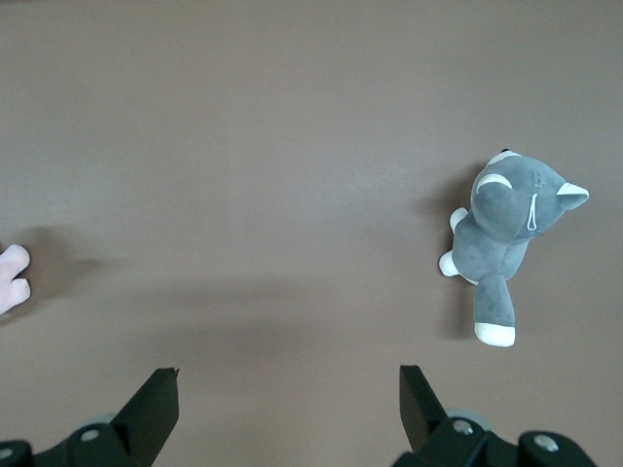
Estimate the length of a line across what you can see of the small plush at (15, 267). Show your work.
Actual span ≈ 9.7 cm
Endpoints: (15, 244), (15, 305)
Apparent span = 305 - 244 = 61 px
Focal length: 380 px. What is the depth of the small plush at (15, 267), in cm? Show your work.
Depth = focal length * actual span / apparent span = 380 * 9.7 / 61 = 60.4 cm
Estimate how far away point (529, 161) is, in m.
0.48
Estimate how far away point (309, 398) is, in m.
0.63
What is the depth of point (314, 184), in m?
0.61
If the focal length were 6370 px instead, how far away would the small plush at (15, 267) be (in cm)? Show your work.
Depth = focal length * actual span / apparent span = 6370 * 9.7 / 61 = 1012.9 cm
